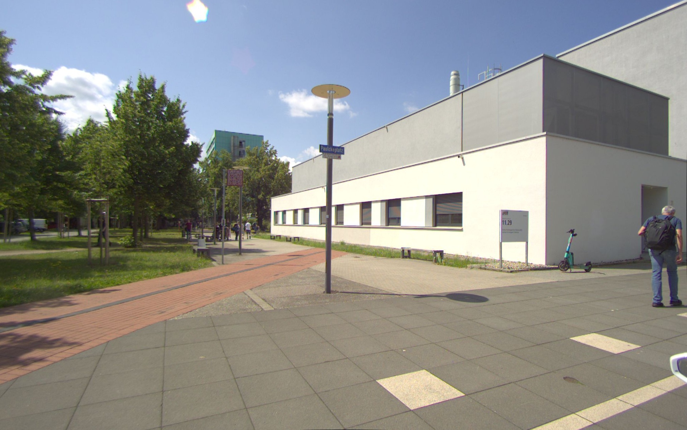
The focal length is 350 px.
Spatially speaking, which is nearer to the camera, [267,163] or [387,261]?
[387,261]

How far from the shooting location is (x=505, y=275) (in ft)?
31.3

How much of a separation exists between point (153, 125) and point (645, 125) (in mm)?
25521

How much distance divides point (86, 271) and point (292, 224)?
2686 centimetres

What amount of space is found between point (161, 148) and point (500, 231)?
55.1ft

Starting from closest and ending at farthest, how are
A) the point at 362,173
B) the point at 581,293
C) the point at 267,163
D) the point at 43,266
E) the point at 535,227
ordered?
the point at 581,293 → the point at 43,266 → the point at 535,227 → the point at 362,173 → the point at 267,163

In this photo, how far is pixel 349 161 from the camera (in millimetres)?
29674

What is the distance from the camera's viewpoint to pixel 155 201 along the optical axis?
21.0m

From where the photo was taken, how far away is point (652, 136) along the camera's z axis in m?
18.7

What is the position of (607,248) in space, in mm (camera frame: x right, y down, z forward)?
(10261, 1172, 13844)

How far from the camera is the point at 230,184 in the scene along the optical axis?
490 inches

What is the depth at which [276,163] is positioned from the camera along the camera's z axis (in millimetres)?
63042

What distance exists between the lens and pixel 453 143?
18821mm

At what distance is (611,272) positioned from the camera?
34.1 feet

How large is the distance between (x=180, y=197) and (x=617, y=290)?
1884 centimetres

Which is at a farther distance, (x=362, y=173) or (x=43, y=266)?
(x=362, y=173)

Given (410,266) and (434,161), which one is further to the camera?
(434,161)

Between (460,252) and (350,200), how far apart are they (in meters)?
10.8

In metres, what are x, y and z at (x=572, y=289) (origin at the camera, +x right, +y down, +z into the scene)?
(4.89, 1.50, 7.61)

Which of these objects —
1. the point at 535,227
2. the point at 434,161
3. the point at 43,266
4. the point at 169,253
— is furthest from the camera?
the point at 434,161

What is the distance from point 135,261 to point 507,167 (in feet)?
44.0

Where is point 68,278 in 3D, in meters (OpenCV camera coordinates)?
(-6.54, 1.37, 8.29)

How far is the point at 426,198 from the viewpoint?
17.6 meters
